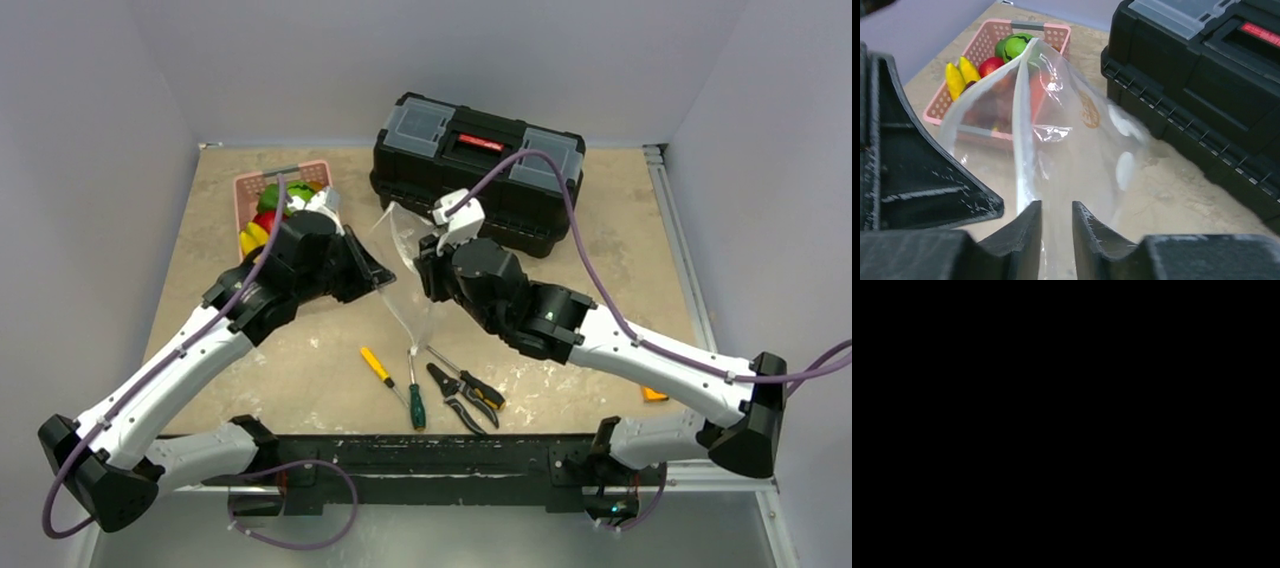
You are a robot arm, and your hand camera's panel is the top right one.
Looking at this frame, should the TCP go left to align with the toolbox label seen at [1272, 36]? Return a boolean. False
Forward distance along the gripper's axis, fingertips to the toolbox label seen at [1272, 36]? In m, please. 0.228 m.
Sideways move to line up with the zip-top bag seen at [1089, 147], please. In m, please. 0.059 m right.
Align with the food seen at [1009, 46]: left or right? Left.
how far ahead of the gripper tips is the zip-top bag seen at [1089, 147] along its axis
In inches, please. 10.1 in.
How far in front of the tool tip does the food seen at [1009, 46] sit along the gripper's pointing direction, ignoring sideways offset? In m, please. 0.397 m.
